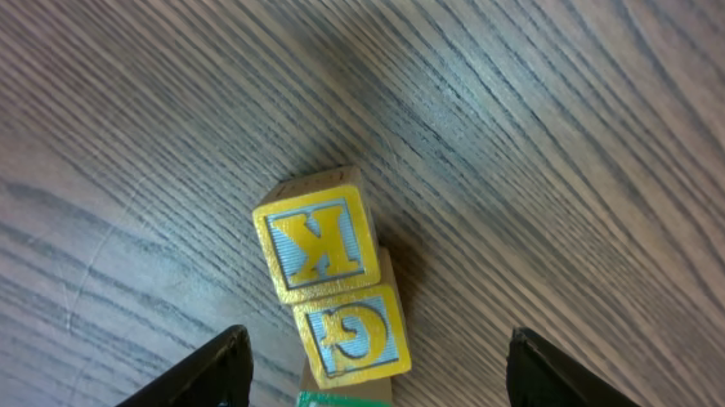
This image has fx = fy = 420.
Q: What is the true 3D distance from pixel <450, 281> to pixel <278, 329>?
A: It's about 0.065 m.
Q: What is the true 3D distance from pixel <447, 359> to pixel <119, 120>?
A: It's about 0.142 m.
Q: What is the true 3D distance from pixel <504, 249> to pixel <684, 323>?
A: It's about 0.078 m.
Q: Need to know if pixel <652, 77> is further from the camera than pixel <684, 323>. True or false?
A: false
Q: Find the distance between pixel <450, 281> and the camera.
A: It's roughly 0.149 m from the lens.
